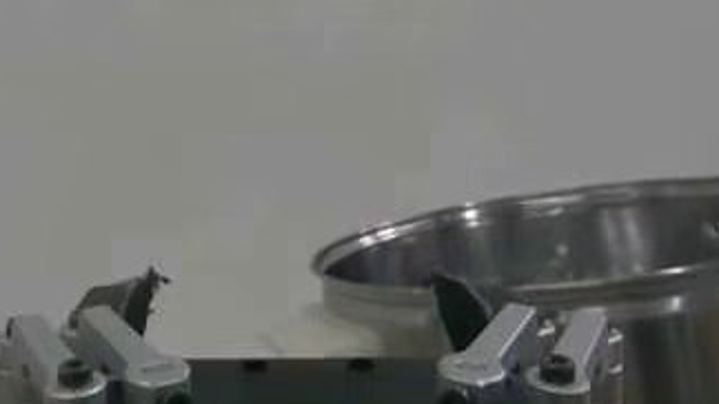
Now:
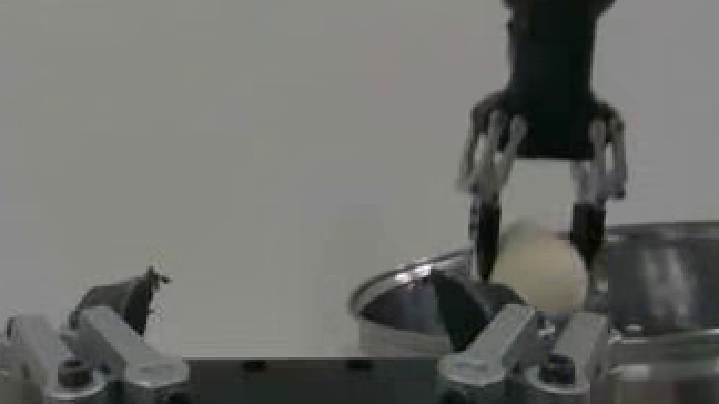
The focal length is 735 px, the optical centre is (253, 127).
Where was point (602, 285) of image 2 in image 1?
[562, 248]
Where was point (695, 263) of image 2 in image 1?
[650, 219]
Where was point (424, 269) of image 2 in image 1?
[388, 233]
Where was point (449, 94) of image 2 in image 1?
[411, 63]
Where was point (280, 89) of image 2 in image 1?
[242, 59]
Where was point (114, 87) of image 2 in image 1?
[73, 58]
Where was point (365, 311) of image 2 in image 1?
[328, 270]
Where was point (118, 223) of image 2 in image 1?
[80, 196]
